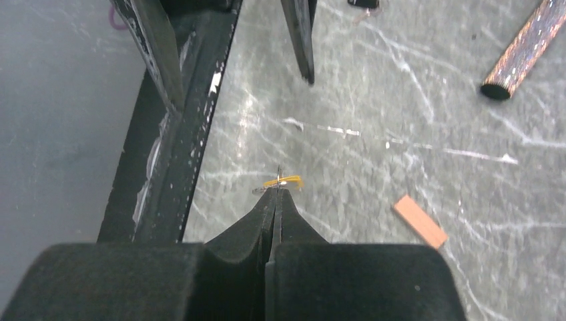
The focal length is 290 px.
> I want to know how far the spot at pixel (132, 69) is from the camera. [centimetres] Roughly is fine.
Its depth is about 44cm.
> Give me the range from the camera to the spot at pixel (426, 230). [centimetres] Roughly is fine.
Depth: 37cm.
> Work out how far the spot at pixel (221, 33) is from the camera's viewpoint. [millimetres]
Around 449mm.
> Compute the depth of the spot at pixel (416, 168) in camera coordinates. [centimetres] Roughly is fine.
Somewhere near 40cm.
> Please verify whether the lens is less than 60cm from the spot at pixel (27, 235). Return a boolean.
true
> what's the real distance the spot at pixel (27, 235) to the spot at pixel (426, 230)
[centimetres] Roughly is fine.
The distance is about 56cm.
